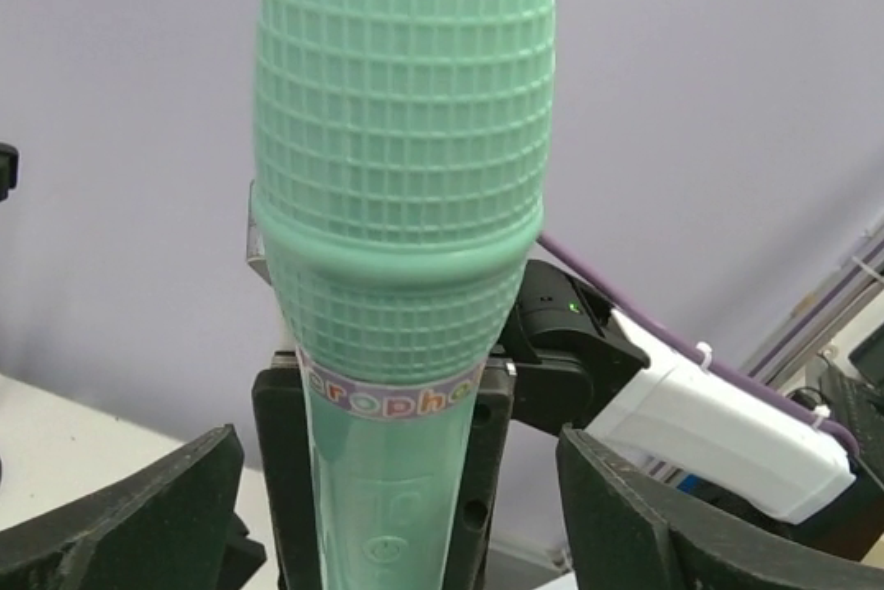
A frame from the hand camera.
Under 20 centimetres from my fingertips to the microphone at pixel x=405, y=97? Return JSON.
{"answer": true}
